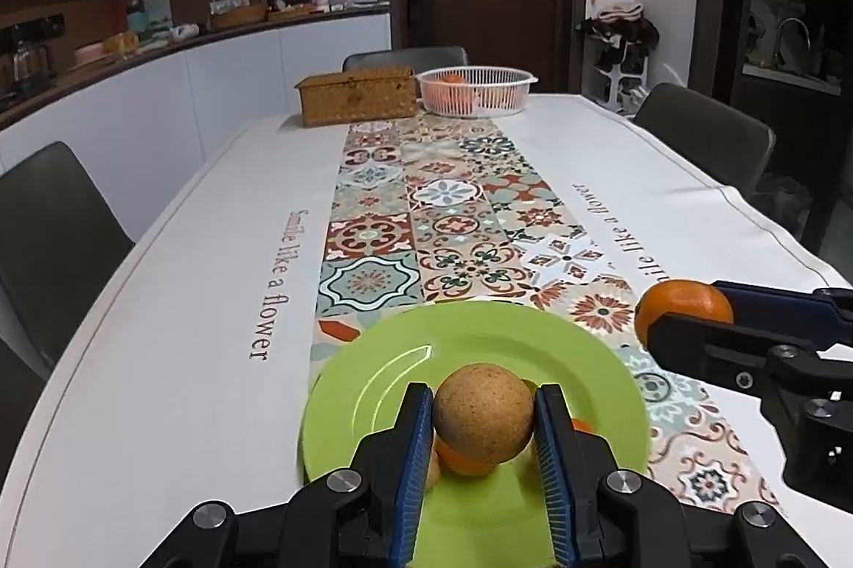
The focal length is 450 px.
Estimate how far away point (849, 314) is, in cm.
11.0
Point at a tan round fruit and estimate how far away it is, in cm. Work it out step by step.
Position in the image: (481, 404)
Edges: (483, 363), (483, 463)
Size in the image = 463 - 363 = 100 px
Actual size: about 2.6 cm
Distance = focal length * actual size / size in the image = 450 * 2.6 / 100 = 11.7 cm
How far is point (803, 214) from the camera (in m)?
1.865
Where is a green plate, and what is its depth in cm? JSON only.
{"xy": [486, 527], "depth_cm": 21.8}
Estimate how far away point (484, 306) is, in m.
0.359
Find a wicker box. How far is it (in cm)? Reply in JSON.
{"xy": [379, 92], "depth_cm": 87.7}
